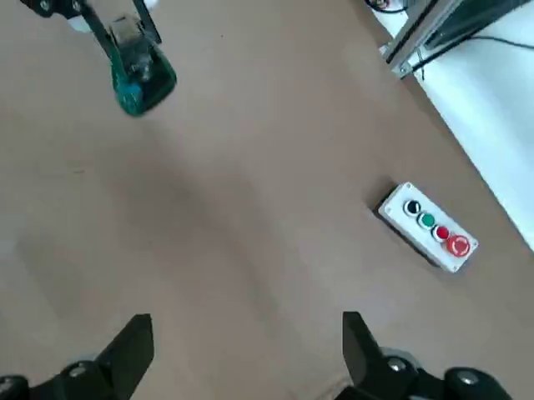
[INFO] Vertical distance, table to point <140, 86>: 299 mm
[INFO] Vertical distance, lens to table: 637 mm
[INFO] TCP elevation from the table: 477 mm
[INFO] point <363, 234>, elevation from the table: 0 mm
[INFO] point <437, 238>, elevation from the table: 73 mm
